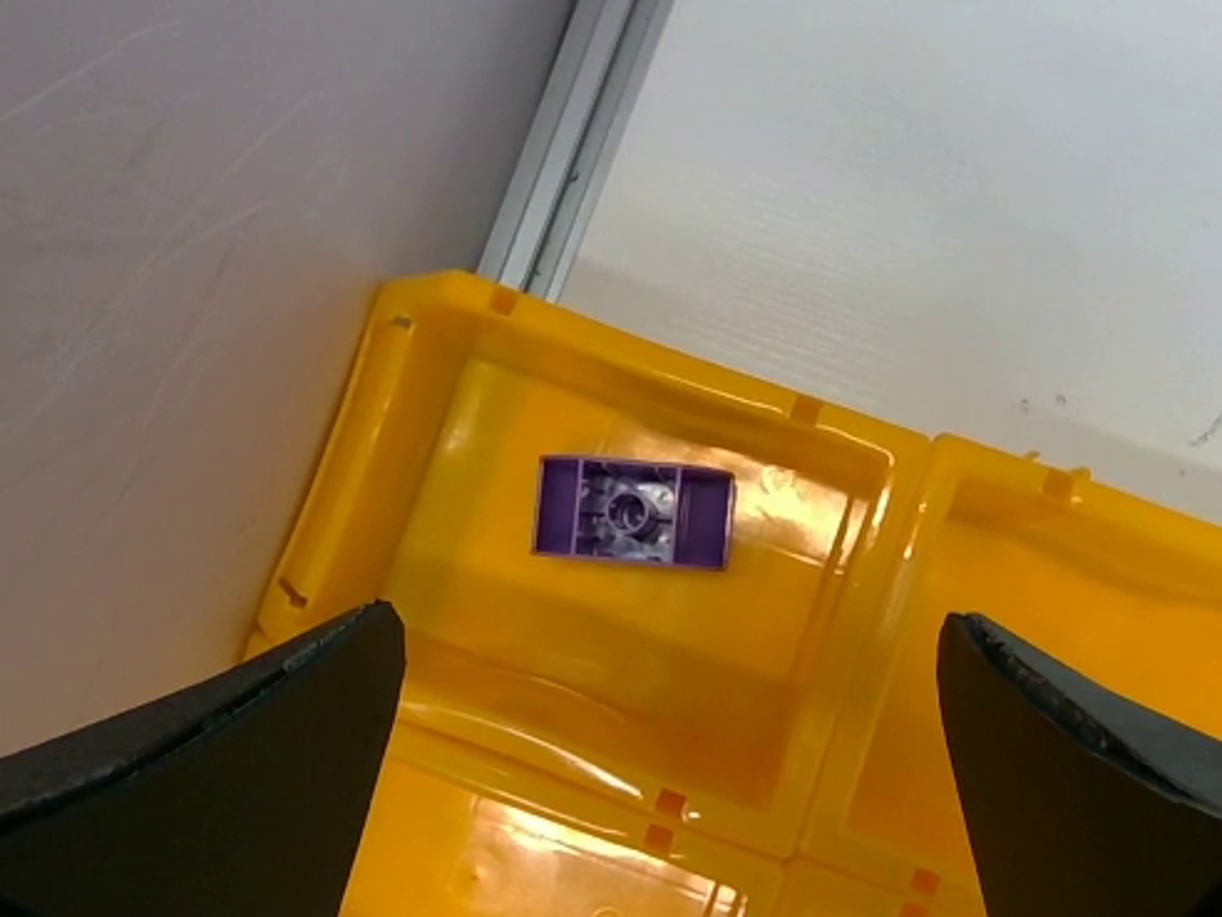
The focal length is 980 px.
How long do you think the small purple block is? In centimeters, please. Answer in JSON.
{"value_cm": 6.0}
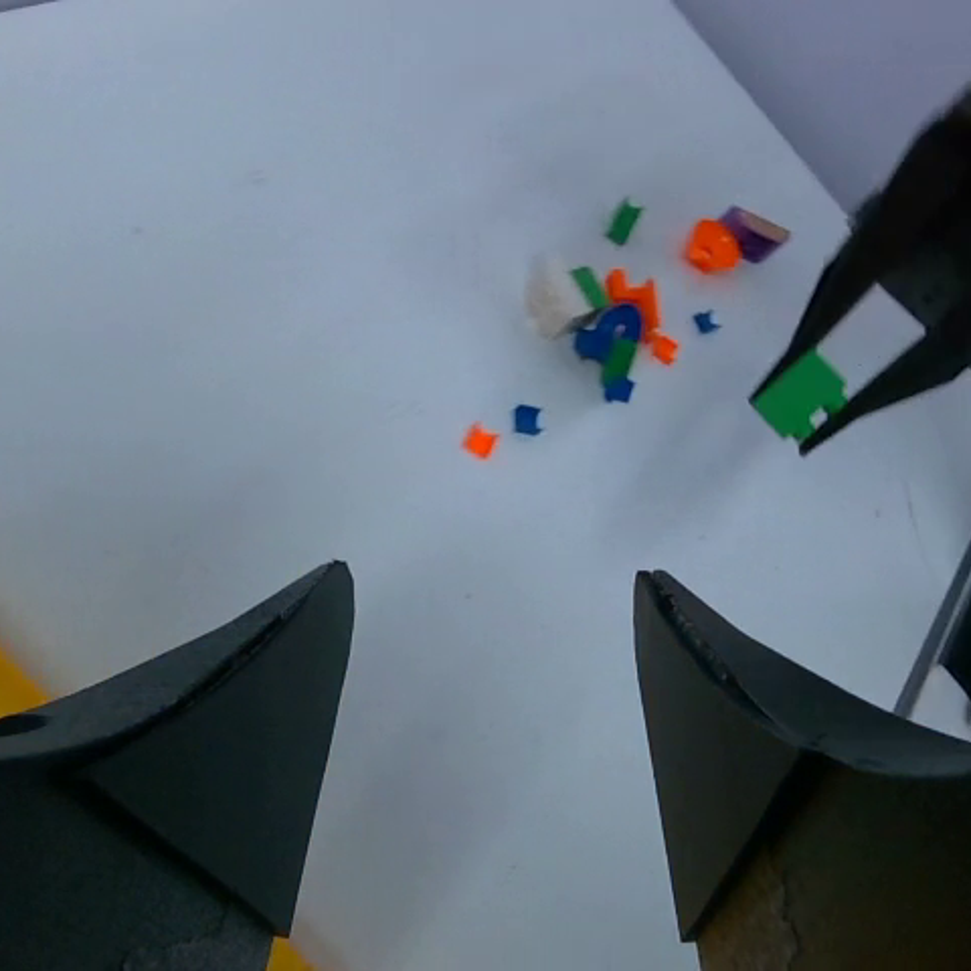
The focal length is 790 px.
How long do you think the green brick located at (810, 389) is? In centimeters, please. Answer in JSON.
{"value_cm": 3.3}
